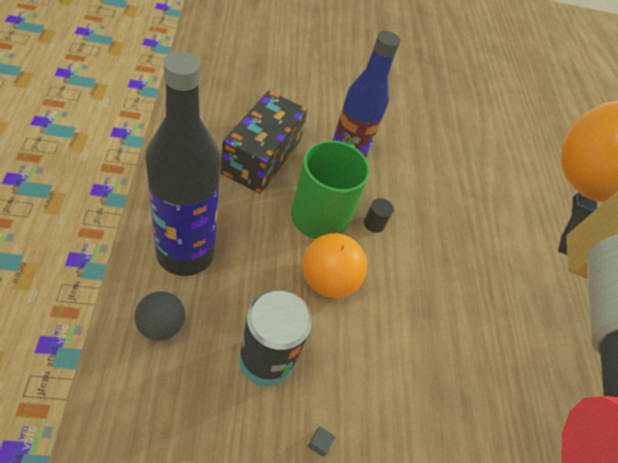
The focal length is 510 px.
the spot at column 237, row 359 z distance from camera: 60.7 centimetres
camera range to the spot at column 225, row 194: 74.3 centimetres
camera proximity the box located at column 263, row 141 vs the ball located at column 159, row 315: The ball
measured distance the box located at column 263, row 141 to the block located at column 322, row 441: 39.9 centimetres
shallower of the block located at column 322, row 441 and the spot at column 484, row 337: The block located at column 322, row 441
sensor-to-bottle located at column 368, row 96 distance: 68.6 centimetres
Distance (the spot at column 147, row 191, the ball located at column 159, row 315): 22.7 centimetres
